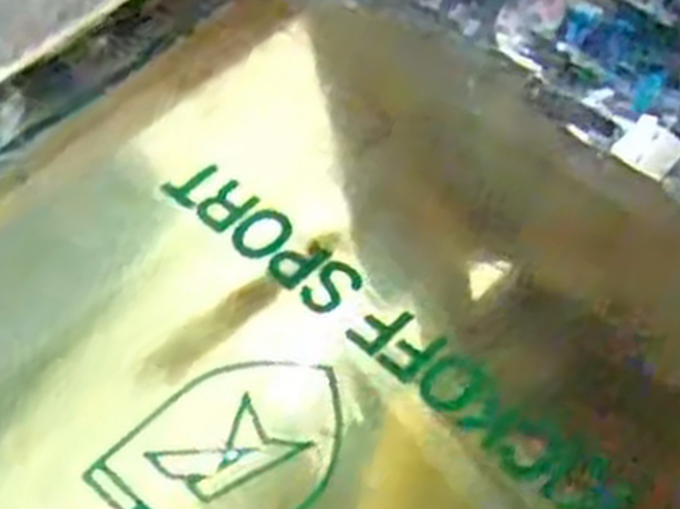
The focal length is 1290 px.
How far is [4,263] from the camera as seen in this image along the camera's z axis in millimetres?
757

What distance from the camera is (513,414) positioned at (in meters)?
0.590

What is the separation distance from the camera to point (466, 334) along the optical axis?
2.003 ft

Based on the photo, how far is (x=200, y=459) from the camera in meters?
0.618

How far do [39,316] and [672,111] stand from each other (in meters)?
0.371

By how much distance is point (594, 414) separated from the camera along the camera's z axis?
1.924 feet

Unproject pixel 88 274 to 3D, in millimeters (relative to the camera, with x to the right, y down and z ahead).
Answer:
(-142, 11, 783)

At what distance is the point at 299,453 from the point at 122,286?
0.711 ft

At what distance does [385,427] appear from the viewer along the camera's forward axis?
23.92 inches

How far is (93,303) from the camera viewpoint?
0.784 m

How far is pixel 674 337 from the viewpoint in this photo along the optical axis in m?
0.598

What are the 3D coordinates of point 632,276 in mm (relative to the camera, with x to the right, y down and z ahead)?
(143, 11, 621)

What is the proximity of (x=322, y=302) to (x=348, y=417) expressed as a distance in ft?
0.195

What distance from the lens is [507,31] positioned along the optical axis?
734 mm

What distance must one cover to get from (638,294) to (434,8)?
222mm

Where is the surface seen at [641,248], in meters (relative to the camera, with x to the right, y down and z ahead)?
(0.150, -0.003, 0.628)
